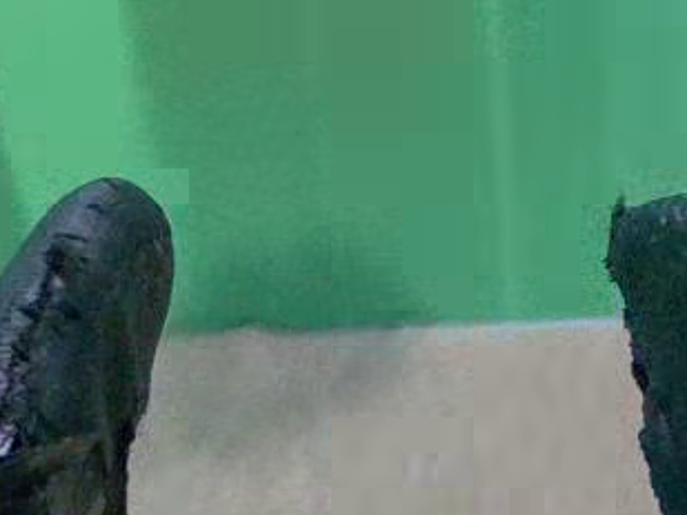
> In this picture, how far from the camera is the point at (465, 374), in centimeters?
Approximately 42.5 centimeters.
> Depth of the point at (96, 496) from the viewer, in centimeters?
Somewhere near 7.6 centimeters.
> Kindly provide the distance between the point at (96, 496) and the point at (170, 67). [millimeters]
roughly 364 millimeters
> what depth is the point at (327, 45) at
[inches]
Approximately 15.7 inches.
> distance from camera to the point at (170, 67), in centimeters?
41.7 centimeters or so.
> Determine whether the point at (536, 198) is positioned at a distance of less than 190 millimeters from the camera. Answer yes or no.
No
